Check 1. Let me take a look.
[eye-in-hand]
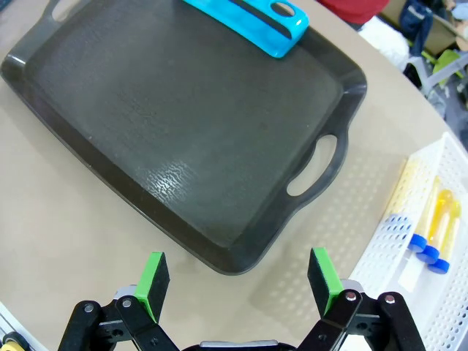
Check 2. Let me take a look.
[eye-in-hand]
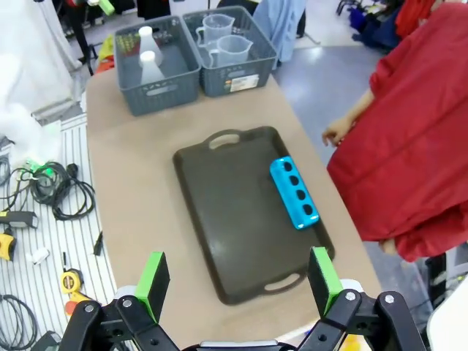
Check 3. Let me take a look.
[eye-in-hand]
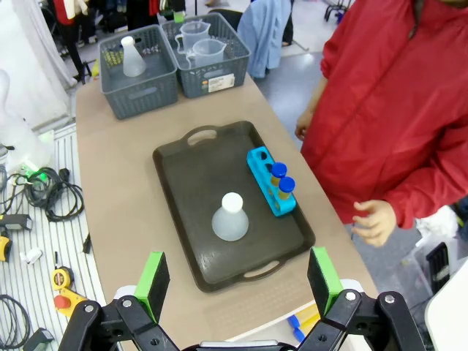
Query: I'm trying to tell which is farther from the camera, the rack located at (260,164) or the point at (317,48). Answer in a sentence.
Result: The more distant is the point at (317,48).
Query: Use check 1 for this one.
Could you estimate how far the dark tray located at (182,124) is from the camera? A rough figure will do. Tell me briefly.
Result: 264 mm.
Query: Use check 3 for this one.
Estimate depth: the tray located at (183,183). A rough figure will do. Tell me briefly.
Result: Maybe 657 mm.
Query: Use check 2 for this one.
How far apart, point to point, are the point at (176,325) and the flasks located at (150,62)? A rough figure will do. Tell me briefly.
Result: Just about 652 mm.
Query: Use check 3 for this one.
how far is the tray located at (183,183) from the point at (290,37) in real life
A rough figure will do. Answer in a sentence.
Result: The distance is about 2360 mm.
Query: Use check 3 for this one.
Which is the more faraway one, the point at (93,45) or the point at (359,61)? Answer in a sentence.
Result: It would be the point at (93,45).
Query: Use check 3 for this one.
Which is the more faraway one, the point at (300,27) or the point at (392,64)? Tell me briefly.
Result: Farther: the point at (300,27)
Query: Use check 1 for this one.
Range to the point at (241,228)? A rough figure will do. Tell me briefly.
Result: Around 260 mm.
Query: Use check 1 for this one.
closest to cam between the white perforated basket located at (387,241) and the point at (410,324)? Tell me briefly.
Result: Closer: the point at (410,324)
